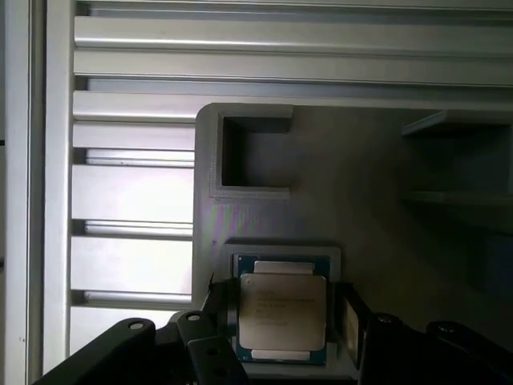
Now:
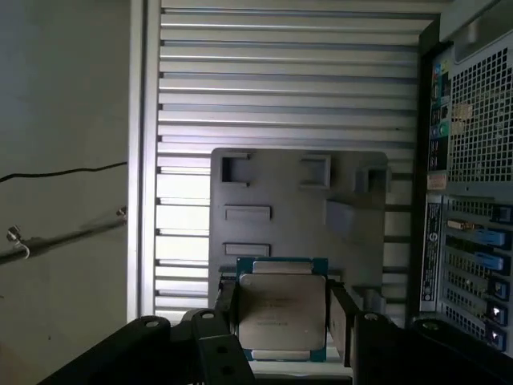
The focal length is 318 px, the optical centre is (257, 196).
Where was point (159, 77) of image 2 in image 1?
out of view
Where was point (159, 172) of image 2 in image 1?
[79, 161]
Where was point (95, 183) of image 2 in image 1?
hidden
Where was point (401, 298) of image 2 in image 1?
out of view
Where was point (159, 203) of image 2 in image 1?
[80, 232]
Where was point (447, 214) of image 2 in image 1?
out of view
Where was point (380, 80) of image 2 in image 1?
out of view
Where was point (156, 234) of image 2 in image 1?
[73, 303]
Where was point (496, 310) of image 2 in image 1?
out of view
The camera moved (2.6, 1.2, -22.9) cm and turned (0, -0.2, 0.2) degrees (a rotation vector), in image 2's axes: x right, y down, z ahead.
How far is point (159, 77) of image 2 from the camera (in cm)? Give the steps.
Match in image 1: out of view, so can't triangulate
Estimated depth: about 39.8 cm
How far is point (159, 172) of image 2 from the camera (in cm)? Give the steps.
Match in image 1: (79, 161)
Lens distortion: small
Without the rotation = (79, 161) rotated by (0, 0.2, -0.2) degrees = (80, 162)
Parallax in x = 80 - 159 = -79 px
Pixels from centre = 80 - 257 = -177 px
Depth = (focal length * move right - pixels from centre * move ahead) / parallax = (318 * 2.6 - (-177) * (-22.9)) / (-79) = (826.8 - 4053.3) / (-79) = -3226.5 / (-79) = 40.8 cm
